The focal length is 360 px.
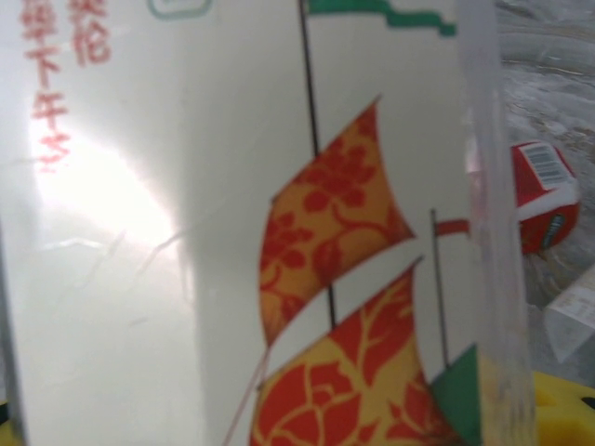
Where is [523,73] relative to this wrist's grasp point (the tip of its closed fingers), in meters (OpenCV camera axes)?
(0.213, -0.178, 0.248)

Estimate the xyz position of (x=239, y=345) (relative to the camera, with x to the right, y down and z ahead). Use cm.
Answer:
(-0.8, 1.7, 5.0)

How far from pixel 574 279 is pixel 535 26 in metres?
0.277

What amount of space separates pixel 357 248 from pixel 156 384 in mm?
33

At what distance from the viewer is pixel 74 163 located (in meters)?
0.050

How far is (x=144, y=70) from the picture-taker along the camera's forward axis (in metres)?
0.051

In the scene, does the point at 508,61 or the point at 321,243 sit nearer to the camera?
the point at 321,243

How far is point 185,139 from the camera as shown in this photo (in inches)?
2.01

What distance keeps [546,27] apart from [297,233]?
449mm

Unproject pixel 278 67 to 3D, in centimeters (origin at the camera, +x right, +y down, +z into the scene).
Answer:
(-0.3, -2.2, 5.2)

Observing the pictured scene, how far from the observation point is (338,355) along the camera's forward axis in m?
0.051

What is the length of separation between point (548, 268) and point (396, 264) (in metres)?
0.257

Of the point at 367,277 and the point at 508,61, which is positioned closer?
the point at 367,277

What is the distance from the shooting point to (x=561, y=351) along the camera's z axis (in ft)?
0.721

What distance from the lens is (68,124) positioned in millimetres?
50

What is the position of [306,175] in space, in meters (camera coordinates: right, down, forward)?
(0.001, -0.007, 0.052)

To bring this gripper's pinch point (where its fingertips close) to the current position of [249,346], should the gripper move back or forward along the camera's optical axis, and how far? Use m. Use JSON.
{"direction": "back", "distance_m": 0.043}

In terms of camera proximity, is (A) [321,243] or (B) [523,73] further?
(B) [523,73]

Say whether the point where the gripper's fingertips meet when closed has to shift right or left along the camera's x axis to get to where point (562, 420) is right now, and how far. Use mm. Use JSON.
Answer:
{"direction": "right", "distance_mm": 40}

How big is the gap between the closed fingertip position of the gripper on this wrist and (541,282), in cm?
22.6

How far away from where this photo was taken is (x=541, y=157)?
8.77 inches

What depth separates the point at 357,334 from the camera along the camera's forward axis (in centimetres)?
5.1

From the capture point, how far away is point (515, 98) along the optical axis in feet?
1.082
